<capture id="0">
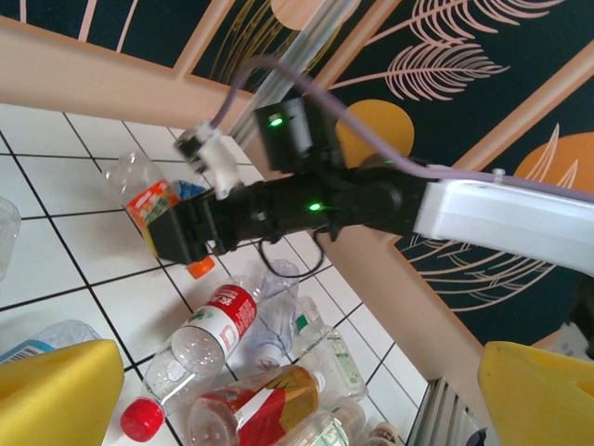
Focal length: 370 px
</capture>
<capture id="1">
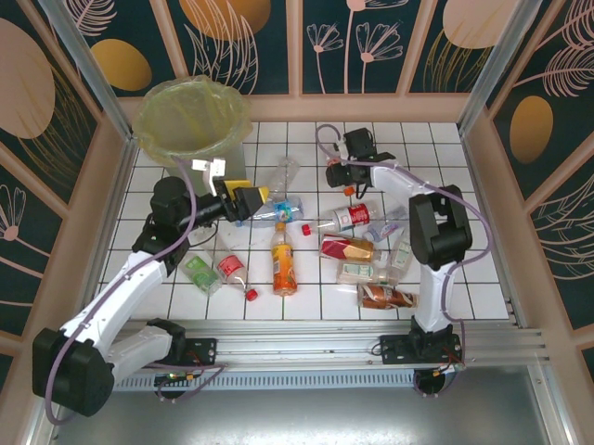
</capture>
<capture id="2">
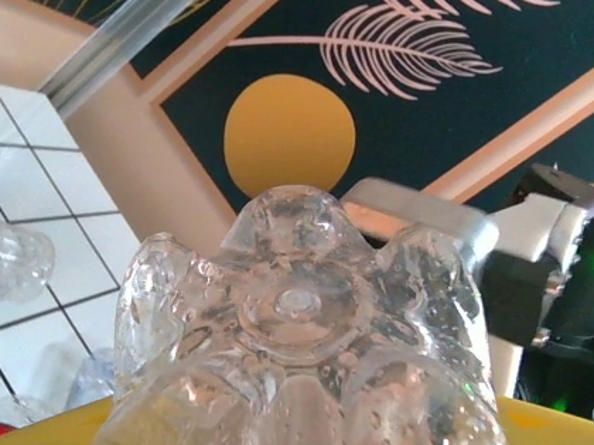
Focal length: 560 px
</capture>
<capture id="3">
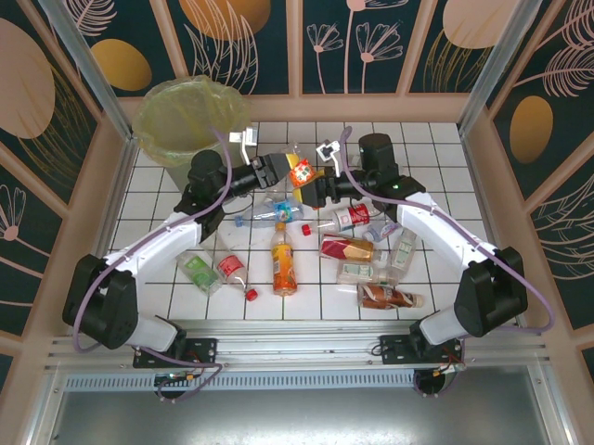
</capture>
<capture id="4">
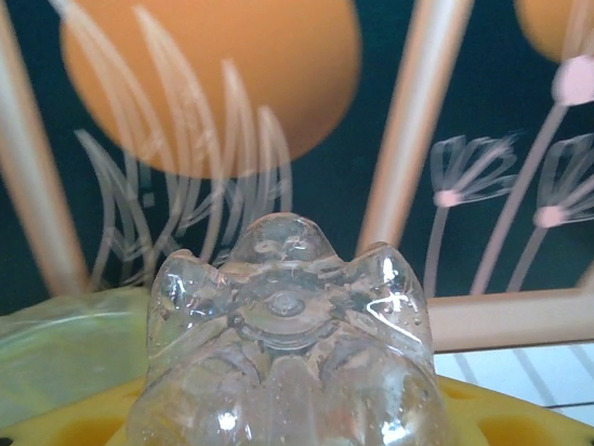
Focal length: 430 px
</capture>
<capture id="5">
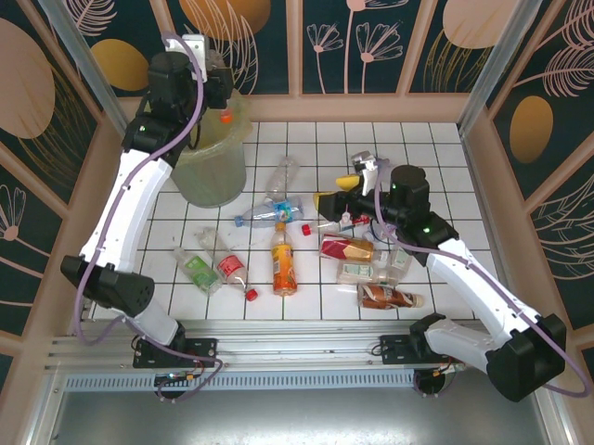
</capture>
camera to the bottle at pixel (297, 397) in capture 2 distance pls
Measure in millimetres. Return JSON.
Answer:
{"result_mm": 67}
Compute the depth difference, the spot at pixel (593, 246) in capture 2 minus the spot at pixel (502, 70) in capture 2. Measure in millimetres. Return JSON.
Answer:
{"result_mm": -456}
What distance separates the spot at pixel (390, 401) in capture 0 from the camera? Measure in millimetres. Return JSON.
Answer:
{"result_mm": 598}
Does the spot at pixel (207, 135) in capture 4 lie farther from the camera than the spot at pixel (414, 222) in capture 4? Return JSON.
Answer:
{"result": false}
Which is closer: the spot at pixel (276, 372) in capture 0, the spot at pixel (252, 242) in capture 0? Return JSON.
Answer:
{"result": "spot at pixel (276, 372) in capture 0"}
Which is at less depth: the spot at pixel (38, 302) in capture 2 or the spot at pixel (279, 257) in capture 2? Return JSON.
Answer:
{"result": "spot at pixel (279, 257) in capture 2"}
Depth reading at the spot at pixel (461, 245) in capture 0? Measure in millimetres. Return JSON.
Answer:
{"result_mm": 723}
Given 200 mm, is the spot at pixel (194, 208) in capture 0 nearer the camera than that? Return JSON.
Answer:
{"result": false}
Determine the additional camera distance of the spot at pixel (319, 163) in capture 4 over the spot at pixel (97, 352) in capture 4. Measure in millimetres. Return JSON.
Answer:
{"result_mm": 110}
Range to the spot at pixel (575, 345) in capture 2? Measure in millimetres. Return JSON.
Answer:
{"result_mm": 223}
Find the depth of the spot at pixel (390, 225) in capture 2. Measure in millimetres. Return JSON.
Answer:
{"result_mm": 139}
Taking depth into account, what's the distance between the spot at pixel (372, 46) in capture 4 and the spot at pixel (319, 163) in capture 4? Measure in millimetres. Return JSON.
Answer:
{"result_mm": 114}
